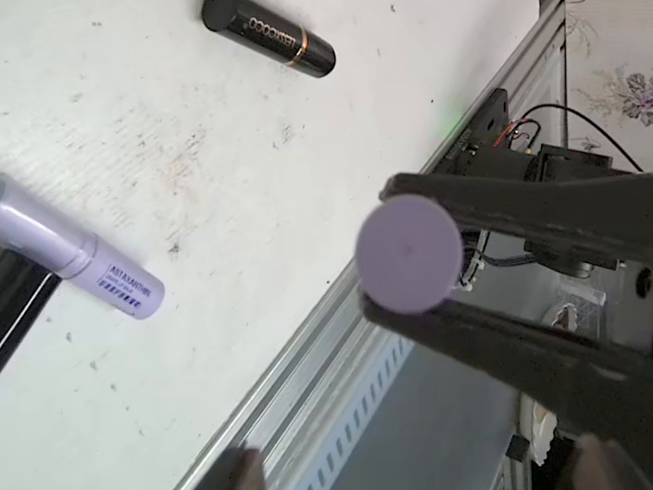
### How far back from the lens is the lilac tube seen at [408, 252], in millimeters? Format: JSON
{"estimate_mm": 98}

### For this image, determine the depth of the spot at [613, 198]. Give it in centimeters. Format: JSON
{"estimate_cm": 11.3}

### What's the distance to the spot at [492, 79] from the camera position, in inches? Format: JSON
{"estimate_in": 22.0}

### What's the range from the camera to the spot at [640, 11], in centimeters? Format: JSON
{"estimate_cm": 65.8}

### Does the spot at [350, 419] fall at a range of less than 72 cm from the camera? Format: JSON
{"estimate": true}

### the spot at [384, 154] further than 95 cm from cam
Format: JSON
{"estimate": false}

